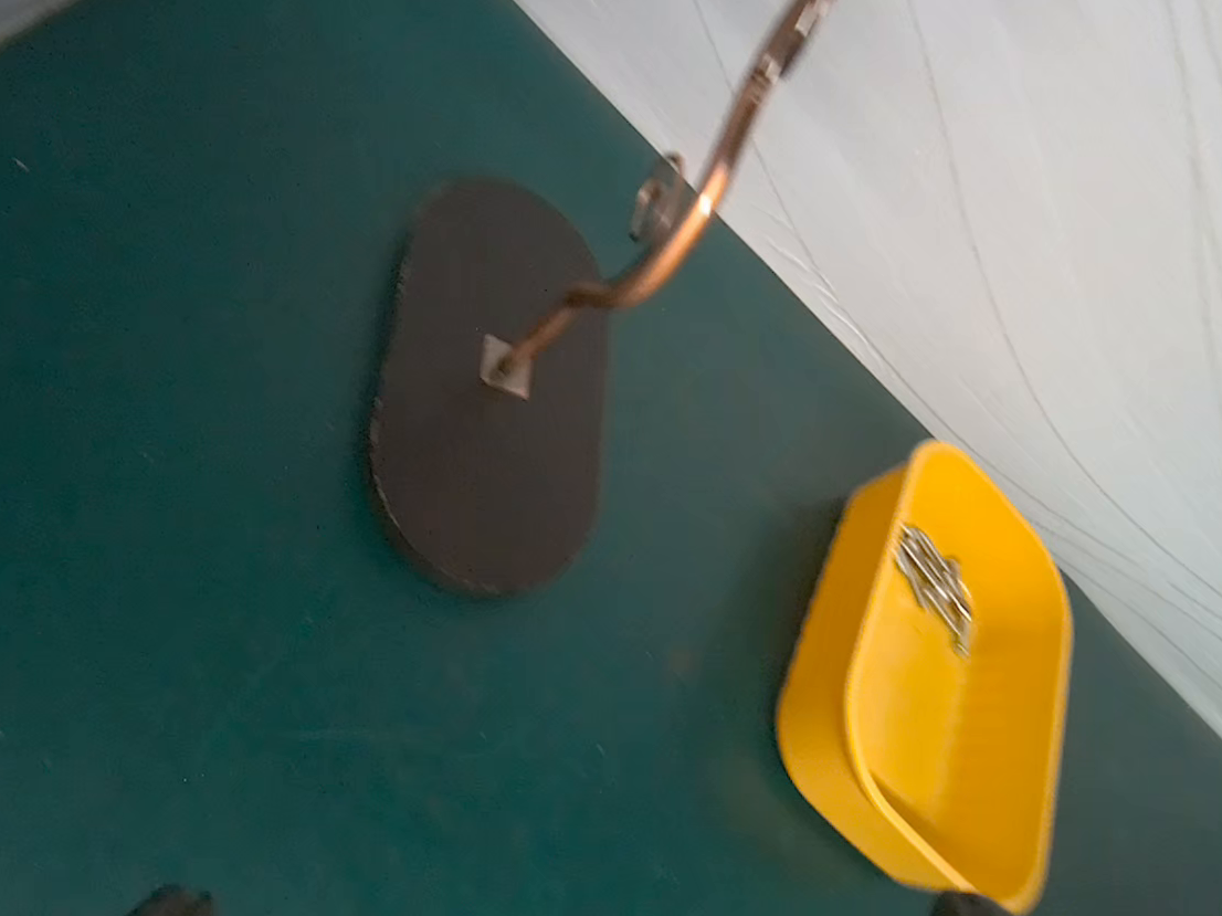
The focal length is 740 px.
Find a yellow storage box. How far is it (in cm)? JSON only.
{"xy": [925, 695], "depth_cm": 48.6}
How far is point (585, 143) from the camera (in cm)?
46.9
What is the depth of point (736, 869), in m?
0.374
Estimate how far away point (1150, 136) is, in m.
0.408
